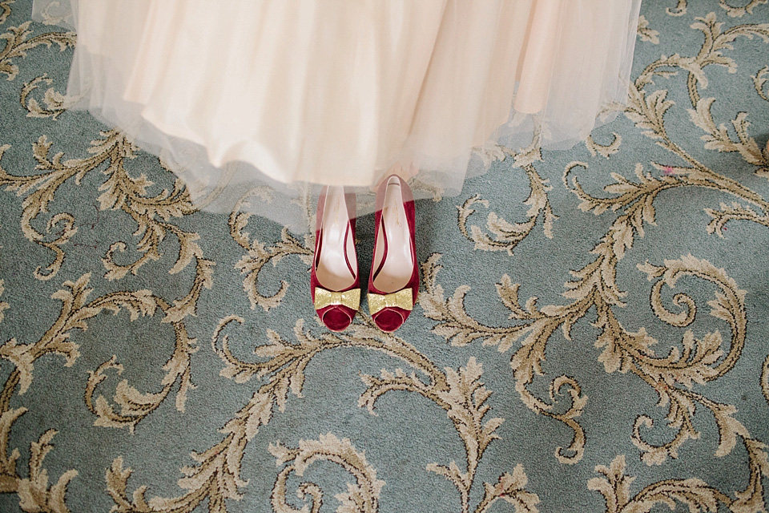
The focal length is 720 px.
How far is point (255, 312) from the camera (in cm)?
104.8
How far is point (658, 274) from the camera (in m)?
1.103
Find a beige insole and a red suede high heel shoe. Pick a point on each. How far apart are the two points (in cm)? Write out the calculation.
Beige insole: pixel (394, 244), depth: about 106.9 cm
Red suede high heel shoe: pixel (394, 256), depth: about 106.8 cm
Difference in the image plane: about 1.9 cm
Depth difference = 106.9 - 106.8 = 0.1 cm
Distance = sqrt(difference in the image plane^2 + depth difference^2) = sqrt(1.9^2 + 0.1^2) = 1.9 cm
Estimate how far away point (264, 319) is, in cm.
104.4
